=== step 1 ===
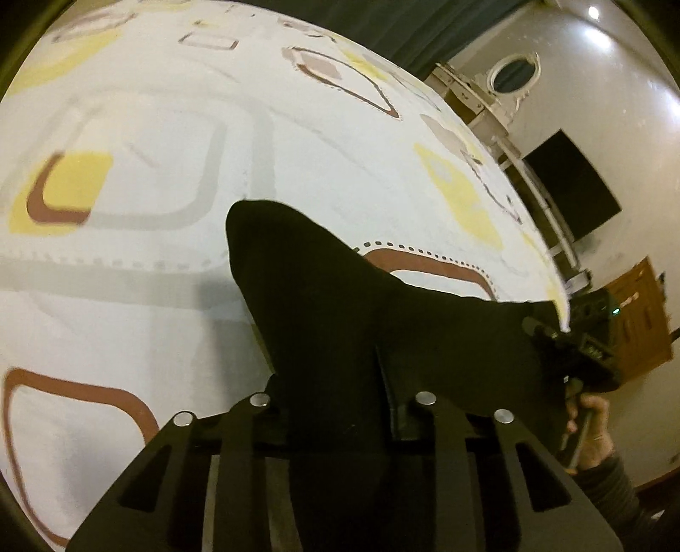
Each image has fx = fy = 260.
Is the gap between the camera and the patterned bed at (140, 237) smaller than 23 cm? yes
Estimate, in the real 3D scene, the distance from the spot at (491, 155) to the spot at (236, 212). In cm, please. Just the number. 237.9
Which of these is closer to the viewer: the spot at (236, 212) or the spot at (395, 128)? spot at (236, 212)
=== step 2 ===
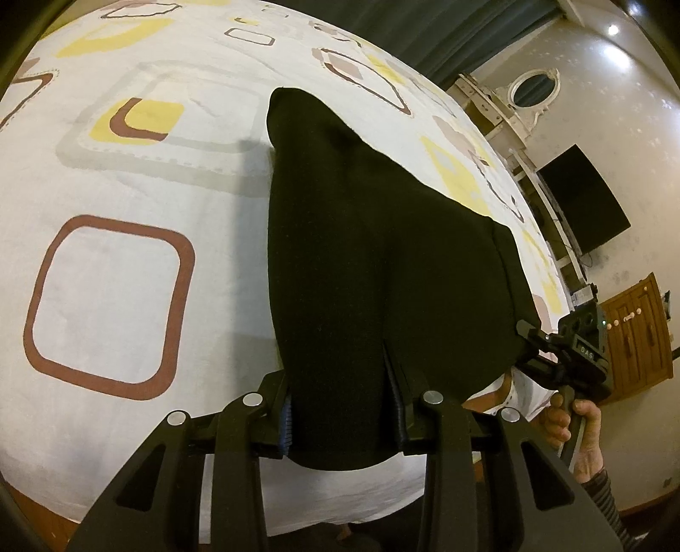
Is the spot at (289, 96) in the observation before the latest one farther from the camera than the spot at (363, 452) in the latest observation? yes
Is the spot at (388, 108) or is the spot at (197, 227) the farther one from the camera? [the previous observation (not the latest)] spot at (388, 108)
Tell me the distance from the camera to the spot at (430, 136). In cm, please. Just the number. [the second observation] 47.7
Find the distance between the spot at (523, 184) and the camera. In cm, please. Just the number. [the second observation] 165.5
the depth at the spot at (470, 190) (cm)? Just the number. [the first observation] 45.6
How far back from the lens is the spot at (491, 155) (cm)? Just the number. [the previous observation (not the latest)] 176.4
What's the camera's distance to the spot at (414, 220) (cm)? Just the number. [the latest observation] 18.2
